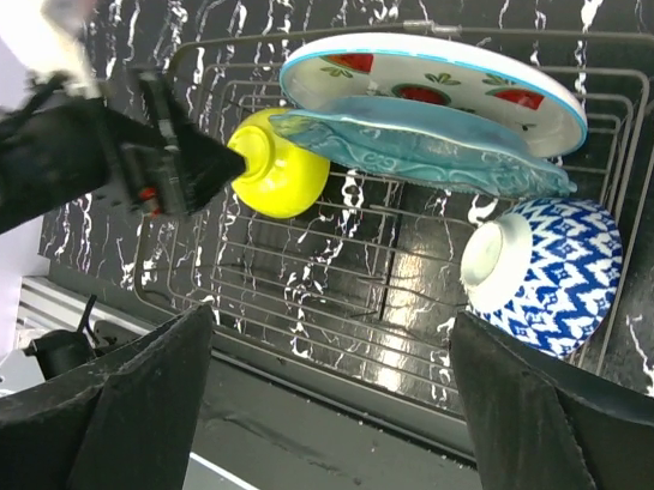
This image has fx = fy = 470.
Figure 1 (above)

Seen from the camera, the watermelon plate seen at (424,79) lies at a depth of 0.294 m.
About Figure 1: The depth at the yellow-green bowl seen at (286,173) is 0.434 m.
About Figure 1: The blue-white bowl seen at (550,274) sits 0.271 m from the camera.
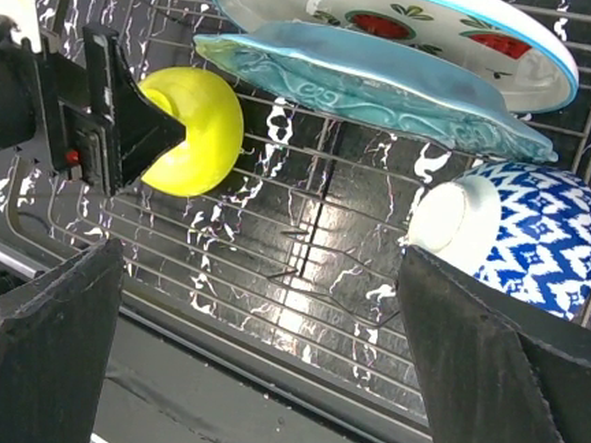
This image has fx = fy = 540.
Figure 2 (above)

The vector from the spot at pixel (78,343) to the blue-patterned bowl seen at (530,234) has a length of 0.226 m.
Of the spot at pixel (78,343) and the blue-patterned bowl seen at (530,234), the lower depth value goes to the spot at pixel (78,343).
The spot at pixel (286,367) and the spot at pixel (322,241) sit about 0.111 m from each other.
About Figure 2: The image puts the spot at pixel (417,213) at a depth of 0.322 m.
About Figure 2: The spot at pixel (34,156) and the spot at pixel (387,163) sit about 0.252 m from each other.
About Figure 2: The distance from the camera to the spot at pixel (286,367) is 0.457 m.
